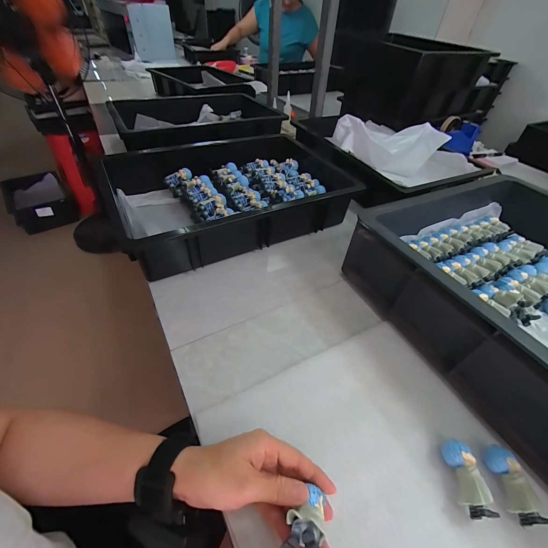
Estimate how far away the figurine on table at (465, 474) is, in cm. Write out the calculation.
Edges: (452, 439), (483, 518)
Real size ≈ 8.4 cm
Size in pixels = √((483 − 452)² + (518 − 439)²) = 85 px
Focal length ≈ 270 px
Distance from the camera = focal length × real size / size in pixels = 270 × 8.4 / 85 = 26.7 cm
